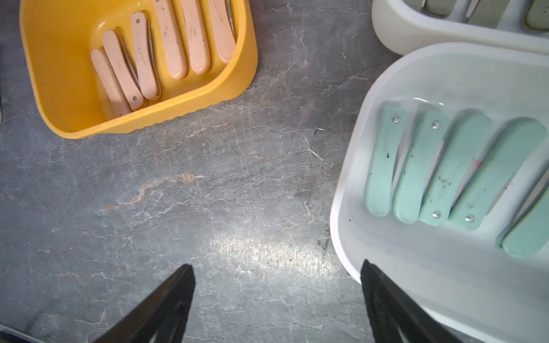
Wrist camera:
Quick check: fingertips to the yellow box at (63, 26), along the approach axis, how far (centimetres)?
approximately 21.4 centimetres

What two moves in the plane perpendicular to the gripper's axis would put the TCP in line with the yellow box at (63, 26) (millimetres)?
left 258 millimetres, up 127 millimetres

